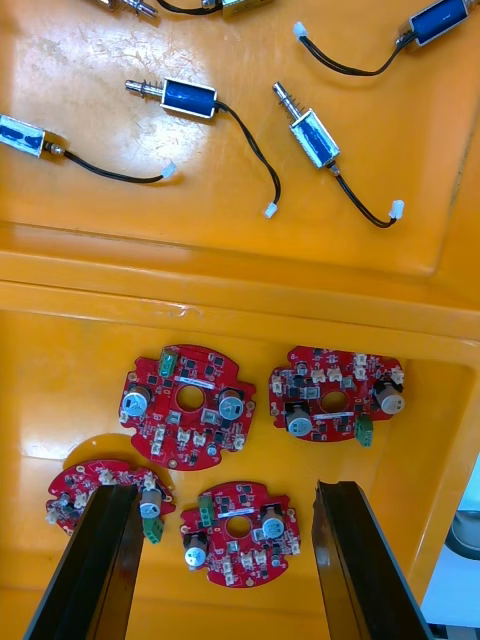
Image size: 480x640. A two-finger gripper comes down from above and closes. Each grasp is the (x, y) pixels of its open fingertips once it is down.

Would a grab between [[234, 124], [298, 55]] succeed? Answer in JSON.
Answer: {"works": false, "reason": "blocked"}

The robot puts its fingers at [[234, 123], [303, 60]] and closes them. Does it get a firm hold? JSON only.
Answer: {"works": false, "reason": "blocked"}

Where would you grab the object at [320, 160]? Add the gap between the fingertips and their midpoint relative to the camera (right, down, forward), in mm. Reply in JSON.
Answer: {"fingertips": [[275, 146], [326, 104]], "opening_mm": 37, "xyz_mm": [41, -108, 229]}

